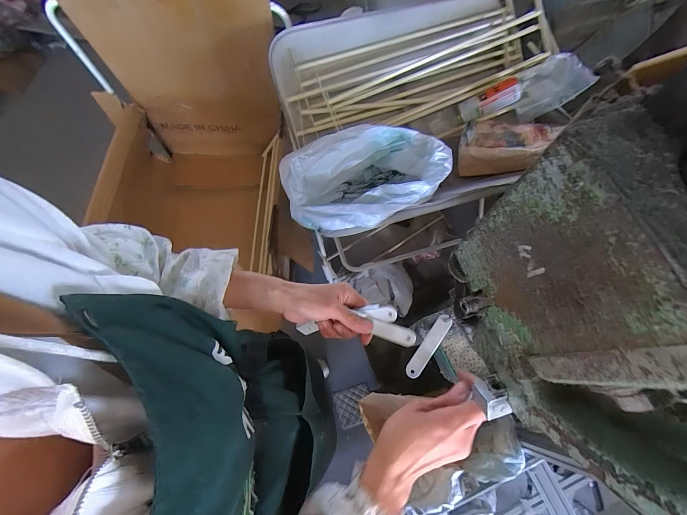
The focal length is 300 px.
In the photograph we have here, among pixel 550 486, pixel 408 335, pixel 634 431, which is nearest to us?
pixel 634 431

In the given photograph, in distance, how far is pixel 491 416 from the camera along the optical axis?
0.716 ft

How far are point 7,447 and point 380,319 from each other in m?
0.30

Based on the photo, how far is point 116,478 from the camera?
0.15 meters

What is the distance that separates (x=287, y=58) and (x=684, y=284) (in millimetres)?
1010

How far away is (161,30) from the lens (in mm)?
994

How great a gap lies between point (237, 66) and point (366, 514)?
53.40 inches

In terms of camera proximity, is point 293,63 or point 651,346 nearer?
point 651,346

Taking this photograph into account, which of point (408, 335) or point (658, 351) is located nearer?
point (658, 351)

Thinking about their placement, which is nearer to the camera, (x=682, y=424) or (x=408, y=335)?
(x=682, y=424)

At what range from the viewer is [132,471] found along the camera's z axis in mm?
157

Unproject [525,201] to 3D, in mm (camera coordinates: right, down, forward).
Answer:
(85, -26, 138)

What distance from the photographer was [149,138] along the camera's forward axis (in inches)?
55.31

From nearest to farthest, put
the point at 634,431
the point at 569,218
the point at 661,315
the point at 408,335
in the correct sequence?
1. the point at 661,315
2. the point at 569,218
3. the point at 634,431
4. the point at 408,335

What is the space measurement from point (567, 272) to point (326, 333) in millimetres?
303

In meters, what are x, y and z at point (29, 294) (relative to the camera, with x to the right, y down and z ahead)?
(-0.182, 0.021, 0.173)

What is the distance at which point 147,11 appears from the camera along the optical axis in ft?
3.09

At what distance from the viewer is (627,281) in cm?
10.5

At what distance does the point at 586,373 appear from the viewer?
0.14 meters

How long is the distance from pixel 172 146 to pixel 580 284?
5.796 feet

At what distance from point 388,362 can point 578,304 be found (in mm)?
1189

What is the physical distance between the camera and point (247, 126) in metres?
1.41

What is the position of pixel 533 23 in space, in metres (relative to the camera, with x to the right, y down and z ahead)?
(0.549, -0.677, 0.861)
